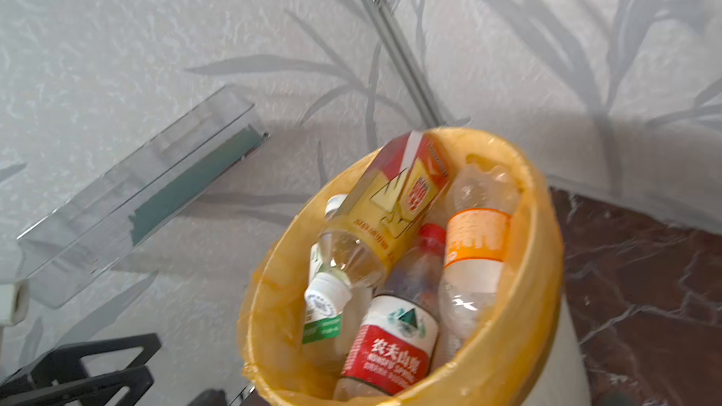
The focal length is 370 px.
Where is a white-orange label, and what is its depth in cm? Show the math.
Pixel: (477, 229)
Edges: (475, 258), (479, 209)
Apparent span = √((479 - 475)² + (258 - 209)²) = 49 px
Actual span ≈ 3.7 cm
Distance from the camera = focal length · actual span / apparent span = 370 · 3.7 / 49 = 27.9 cm
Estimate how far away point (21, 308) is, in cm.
28.8
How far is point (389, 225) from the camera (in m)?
0.318
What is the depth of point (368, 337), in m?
0.280
